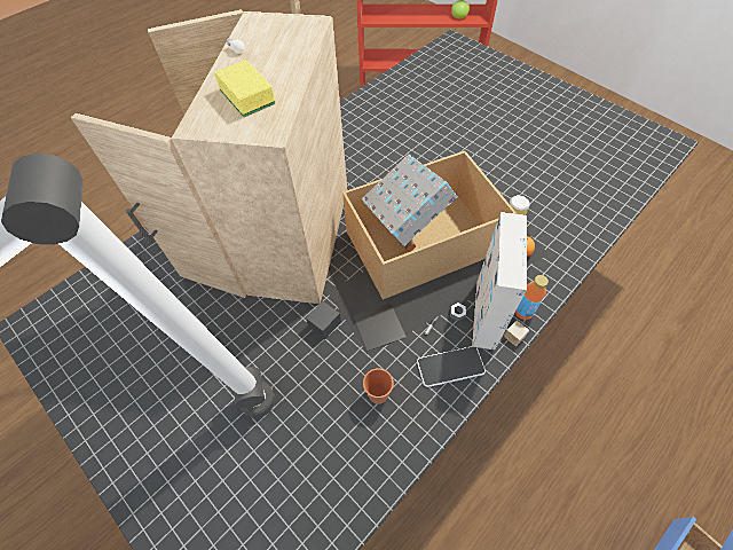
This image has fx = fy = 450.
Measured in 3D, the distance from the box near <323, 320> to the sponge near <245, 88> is 22.4in.
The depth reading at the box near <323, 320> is 44.7in.
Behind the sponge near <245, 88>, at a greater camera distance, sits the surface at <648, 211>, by 63.4in.
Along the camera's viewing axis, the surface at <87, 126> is 32.7in out.
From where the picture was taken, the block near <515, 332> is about 44.0in away.
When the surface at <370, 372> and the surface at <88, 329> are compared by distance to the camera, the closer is the surface at <370, 372>.
